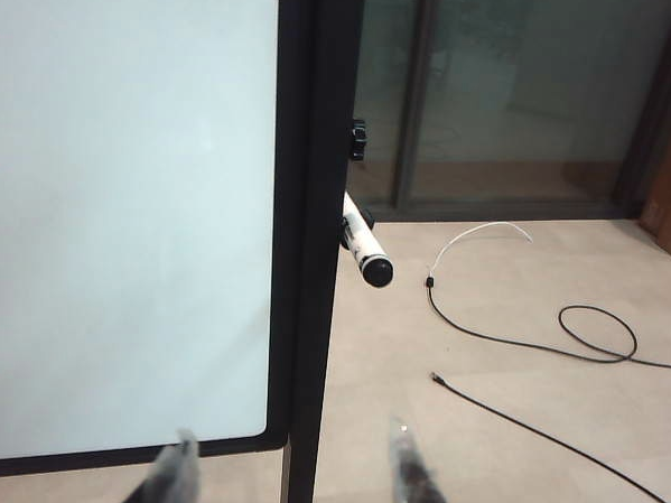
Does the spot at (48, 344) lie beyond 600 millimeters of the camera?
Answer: nope
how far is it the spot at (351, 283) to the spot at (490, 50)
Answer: ~1011 millimeters
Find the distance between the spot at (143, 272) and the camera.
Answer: ~283 millimeters
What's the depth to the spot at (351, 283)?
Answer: ~1738 millimeters
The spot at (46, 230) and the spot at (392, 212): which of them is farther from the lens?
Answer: the spot at (392, 212)
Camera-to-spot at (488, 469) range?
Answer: ~1141 millimeters
